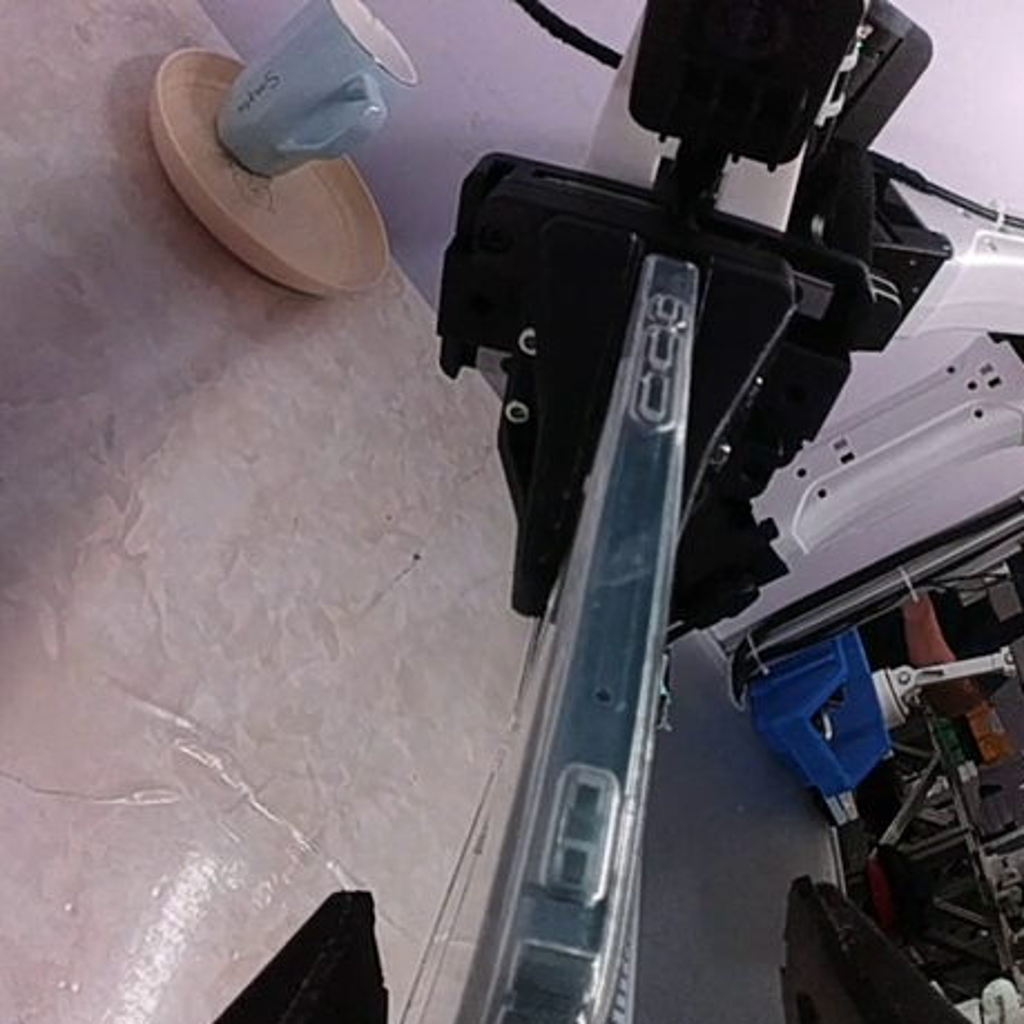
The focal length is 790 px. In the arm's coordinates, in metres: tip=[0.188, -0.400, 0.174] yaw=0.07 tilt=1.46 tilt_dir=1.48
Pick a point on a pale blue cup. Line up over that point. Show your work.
Pale blue cup: at (311, 99)
Where the gripper would land: (74, 1021)
Gap right in the picture ≈ -0.135 m (measured parallel to the ground, though from here the point appears right of the landing spot)
Gap up in the picture ≈ 0.406 m
Picture right, in the arm's axes = (cos(yaw), sin(yaw)) = (cos(0.07), sin(0.07)) = (0.998, 0.070)
Picture up, in the arm's axes = (-sin(yaw), cos(yaw)) = (-0.070, 0.998)
Move = gap right × picture right + gap up × picture up = -0.135 × (0.998, 0.070) + 0.406 × (-0.070, 0.998) = (-0.163, 0.396) m
New position = tip + move = (0.188, -0.400) + (-0.163, 0.396) = (0.025, -0.004) m
Length of the move = √((-0.163)² + 0.396²) = 0.428 m
Lined up before the move (within 0.02 m)? 0.428 ≥ 0.02, so no
